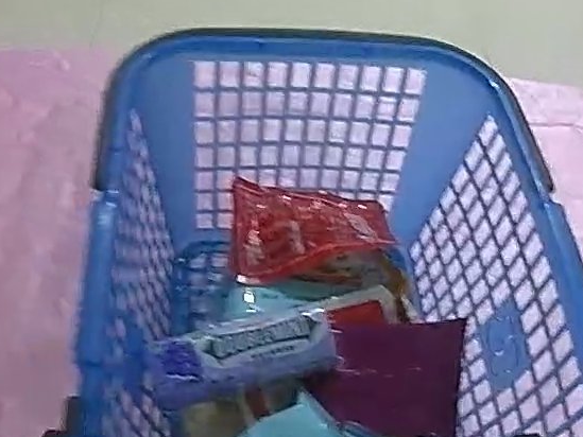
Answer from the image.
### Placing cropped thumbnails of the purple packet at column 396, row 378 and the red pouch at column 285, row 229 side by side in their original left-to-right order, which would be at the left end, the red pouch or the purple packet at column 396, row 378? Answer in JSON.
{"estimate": "the red pouch"}

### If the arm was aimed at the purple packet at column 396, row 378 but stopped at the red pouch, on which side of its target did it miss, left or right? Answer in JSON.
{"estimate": "left"}

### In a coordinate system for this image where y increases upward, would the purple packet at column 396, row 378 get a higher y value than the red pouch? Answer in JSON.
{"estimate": "no"}

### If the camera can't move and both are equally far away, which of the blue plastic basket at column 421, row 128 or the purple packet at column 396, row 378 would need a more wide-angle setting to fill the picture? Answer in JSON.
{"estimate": "the blue plastic basket"}

